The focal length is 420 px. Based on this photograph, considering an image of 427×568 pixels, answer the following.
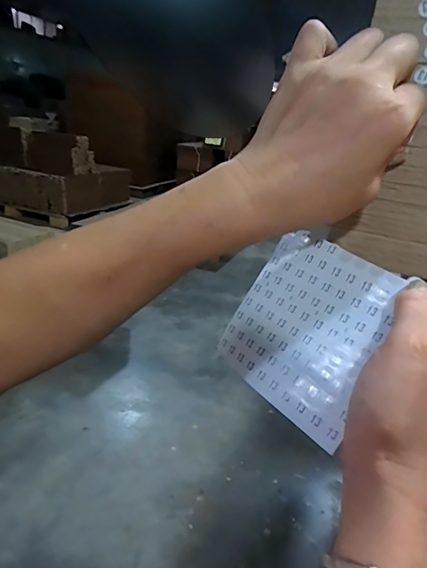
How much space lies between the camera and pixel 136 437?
4.607 ft

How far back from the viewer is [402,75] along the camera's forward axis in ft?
0.792

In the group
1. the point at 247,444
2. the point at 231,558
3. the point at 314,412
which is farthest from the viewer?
the point at 247,444

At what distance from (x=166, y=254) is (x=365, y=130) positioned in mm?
124

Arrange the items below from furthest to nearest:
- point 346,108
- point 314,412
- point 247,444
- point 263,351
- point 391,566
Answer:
point 247,444 > point 263,351 > point 314,412 > point 346,108 > point 391,566

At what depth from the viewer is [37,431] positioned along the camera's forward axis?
1394 millimetres

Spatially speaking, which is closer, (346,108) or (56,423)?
(346,108)

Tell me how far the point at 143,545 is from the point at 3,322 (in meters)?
1.024

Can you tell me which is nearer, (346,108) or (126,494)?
(346,108)

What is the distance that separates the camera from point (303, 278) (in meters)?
0.294

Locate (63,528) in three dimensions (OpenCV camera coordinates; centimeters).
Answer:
(-38.5, 63.2, 107.5)

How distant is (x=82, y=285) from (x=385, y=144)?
183 millimetres

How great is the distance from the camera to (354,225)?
1.035ft

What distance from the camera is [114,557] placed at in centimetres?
98.0

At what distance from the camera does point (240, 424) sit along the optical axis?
4.651 feet

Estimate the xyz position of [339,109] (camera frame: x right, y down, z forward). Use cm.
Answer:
(6.6, -9.2, 22.7)

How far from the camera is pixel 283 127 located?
0.242 metres

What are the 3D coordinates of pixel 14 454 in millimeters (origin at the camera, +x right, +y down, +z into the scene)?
(-617, 529, 1300)

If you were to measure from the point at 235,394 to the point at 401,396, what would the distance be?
56.41 inches

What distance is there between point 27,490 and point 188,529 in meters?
0.461

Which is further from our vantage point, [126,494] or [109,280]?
[126,494]

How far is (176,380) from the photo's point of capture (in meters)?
1.736

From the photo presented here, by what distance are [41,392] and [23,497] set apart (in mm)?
542
